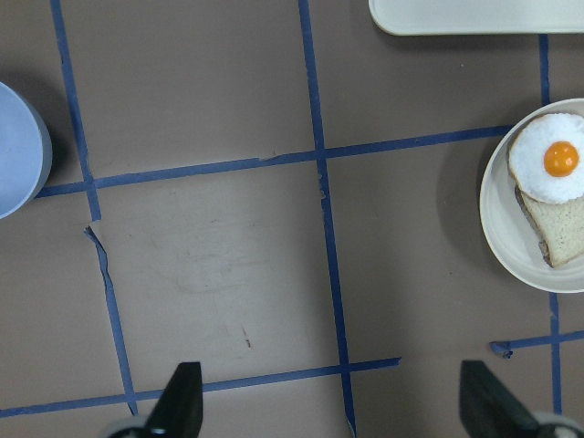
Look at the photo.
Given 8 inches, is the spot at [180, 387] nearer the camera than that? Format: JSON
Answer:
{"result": true}
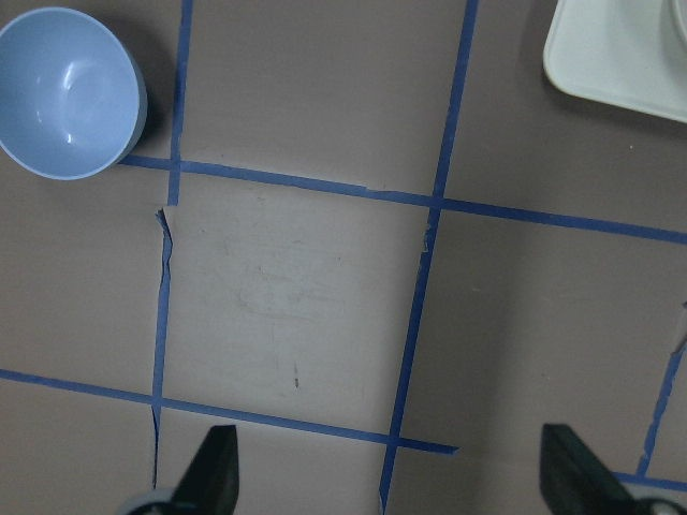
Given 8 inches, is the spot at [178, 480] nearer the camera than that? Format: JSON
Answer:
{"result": false}
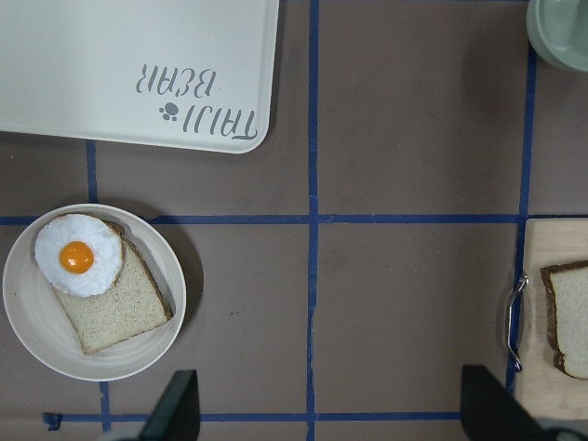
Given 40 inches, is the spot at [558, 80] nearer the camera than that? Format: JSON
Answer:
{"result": true}
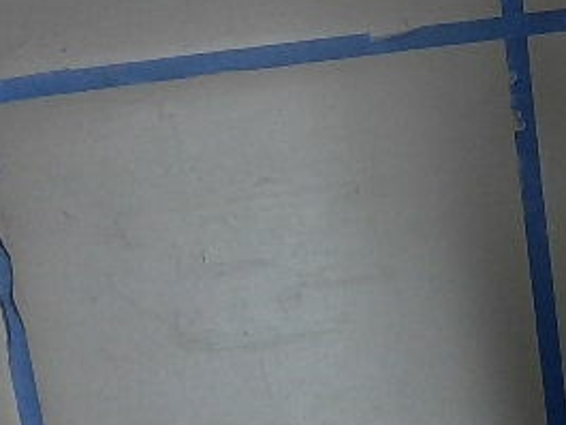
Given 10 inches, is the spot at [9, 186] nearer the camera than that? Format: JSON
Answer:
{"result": false}
